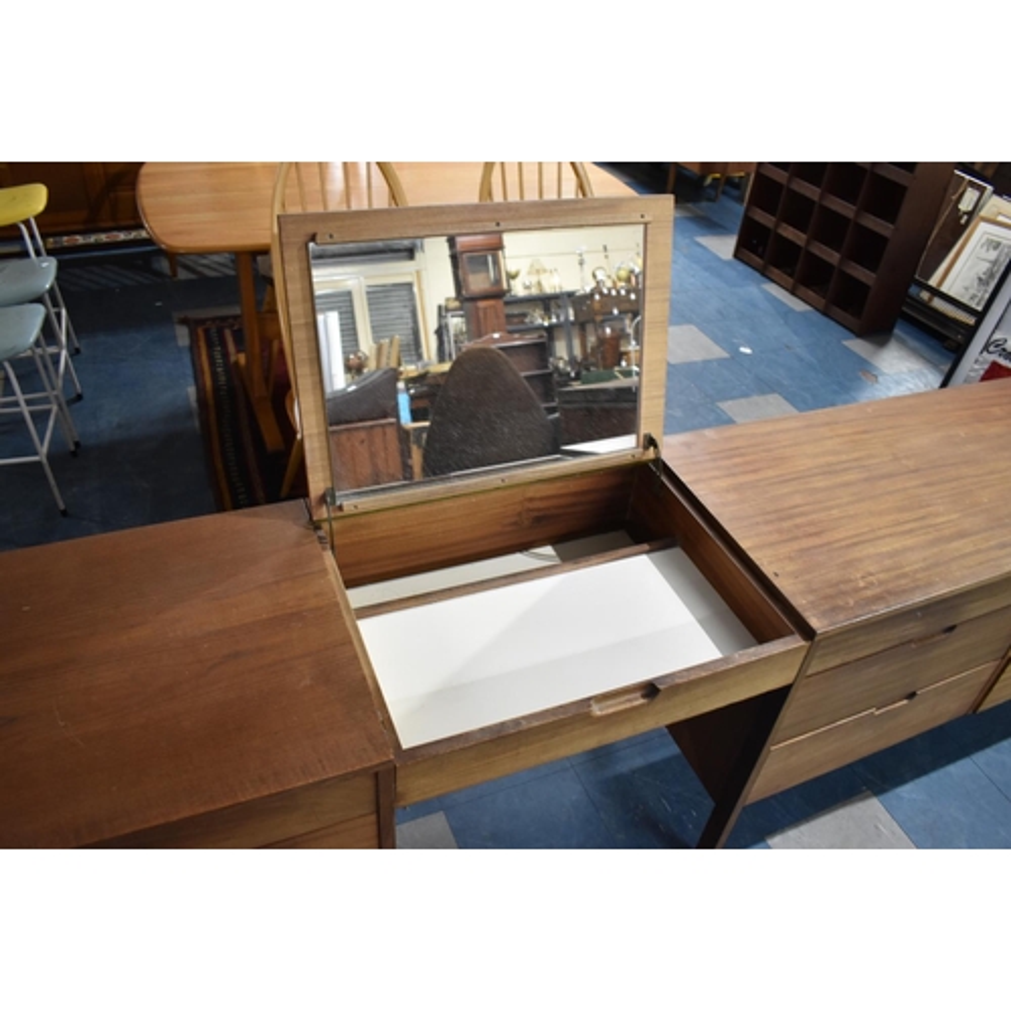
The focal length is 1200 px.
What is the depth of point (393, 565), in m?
1.86
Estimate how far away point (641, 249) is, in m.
1.77
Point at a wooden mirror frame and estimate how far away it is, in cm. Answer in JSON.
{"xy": [466, 225], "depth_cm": 166.6}
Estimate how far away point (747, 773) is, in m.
1.89
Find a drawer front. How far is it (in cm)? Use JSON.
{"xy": [591, 720], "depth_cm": 155.0}
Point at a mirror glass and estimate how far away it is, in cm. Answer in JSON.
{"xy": [476, 350], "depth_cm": 174.5}
